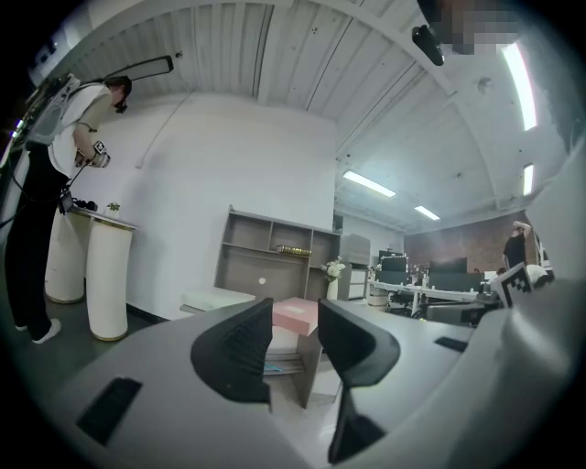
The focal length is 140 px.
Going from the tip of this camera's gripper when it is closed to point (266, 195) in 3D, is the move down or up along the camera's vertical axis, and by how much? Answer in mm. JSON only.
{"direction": "up", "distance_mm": 378}

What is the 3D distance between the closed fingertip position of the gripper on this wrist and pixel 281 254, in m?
0.872

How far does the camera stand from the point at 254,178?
1.107 metres

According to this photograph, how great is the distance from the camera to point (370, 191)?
3.087m

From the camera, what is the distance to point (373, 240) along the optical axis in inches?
175.60

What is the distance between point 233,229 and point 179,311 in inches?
29.96

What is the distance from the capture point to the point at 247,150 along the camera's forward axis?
113.0cm

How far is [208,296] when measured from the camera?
0.525m

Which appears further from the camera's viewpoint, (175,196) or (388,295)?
(388,295)

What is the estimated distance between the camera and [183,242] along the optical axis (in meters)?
0.870

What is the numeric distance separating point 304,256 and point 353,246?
0.679 m

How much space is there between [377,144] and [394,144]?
28.2 centimetres

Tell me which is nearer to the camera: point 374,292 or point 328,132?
point 328,132

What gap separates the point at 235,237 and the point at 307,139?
1269 mm

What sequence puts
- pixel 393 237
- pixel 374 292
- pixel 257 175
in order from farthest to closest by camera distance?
pixel 393 237 > pixel 374 292 > pixel 257 175

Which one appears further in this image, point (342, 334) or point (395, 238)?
point (395, 238)

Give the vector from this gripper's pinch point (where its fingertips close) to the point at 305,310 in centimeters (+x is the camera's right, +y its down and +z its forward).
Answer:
(4.3, 31.5, 51.2)

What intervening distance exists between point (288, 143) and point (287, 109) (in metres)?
0.622

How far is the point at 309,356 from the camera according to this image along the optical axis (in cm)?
75.3

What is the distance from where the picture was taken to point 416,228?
422.4 cm

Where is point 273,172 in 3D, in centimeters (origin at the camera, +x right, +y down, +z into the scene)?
(-19.2, -55.3, 116.5)

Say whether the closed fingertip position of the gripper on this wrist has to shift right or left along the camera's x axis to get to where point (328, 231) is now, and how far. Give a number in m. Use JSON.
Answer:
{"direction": "right", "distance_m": 0.254}

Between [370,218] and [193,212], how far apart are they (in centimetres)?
470.0

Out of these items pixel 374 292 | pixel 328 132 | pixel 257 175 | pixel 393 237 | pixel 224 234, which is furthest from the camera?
pixel 393 237

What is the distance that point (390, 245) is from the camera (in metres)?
4.701

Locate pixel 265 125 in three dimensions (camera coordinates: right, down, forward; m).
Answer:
(-0.307, -1.170, 1.235)

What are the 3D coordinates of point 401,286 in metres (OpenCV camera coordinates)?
(1.912, 0.931, 2.034)
